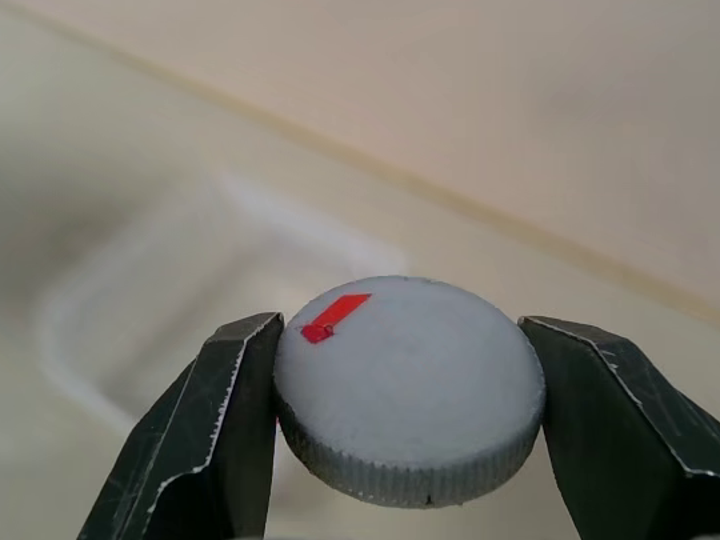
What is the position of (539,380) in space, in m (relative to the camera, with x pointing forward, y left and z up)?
(0.089, -0.030, -0.019)

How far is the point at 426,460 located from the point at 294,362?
0.096ft

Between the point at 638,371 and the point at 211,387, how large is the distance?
0.057 meters

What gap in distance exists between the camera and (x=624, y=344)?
0.077 metres

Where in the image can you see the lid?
[406, 387]

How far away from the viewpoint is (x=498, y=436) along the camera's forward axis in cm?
7.7

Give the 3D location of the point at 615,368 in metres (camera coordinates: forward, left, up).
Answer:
(0.071, -0.035, -0.014)

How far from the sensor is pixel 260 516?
0.074 meters

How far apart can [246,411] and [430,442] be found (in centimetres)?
2.7

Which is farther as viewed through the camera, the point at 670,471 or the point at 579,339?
the point at 579,339

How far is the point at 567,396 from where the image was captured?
0.271ft

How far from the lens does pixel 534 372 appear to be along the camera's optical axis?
0.293ft

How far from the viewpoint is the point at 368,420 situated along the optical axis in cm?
7.8

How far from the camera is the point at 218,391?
0.224 feet

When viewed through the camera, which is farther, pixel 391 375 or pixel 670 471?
pixel 391 375

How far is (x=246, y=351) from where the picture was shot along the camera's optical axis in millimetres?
79
